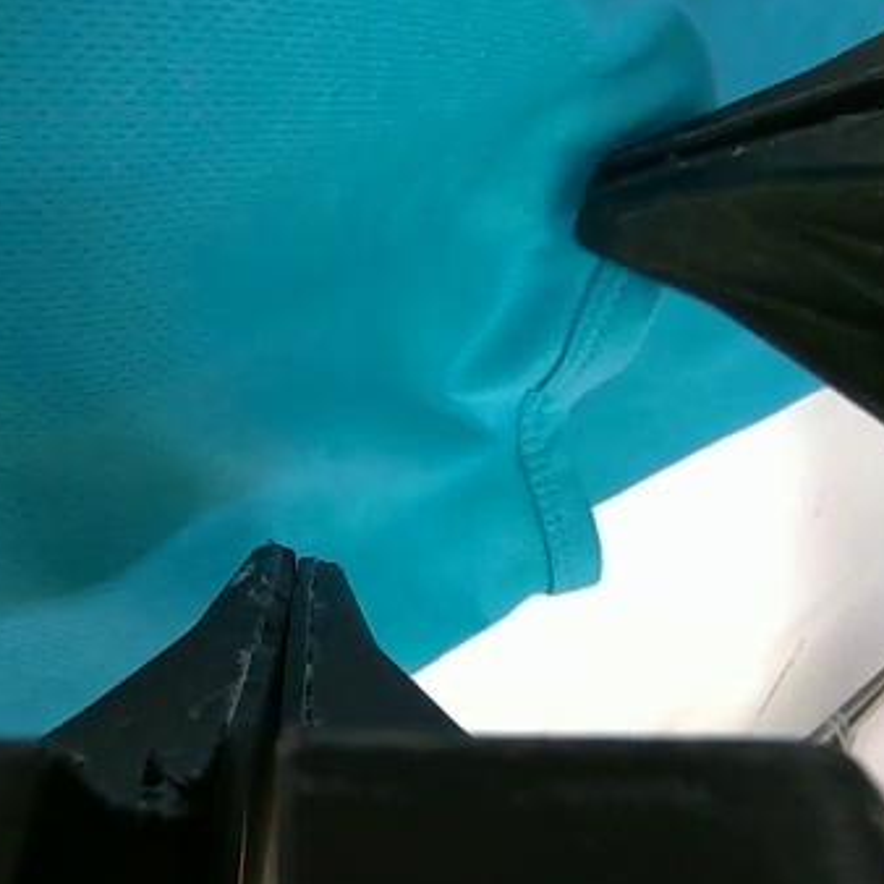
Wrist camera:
How far is it, along the gripper's heading, from the fingertips to the cloth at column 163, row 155?
Options: 27 mm | 58 mm | 40 mm
-> 27 mm
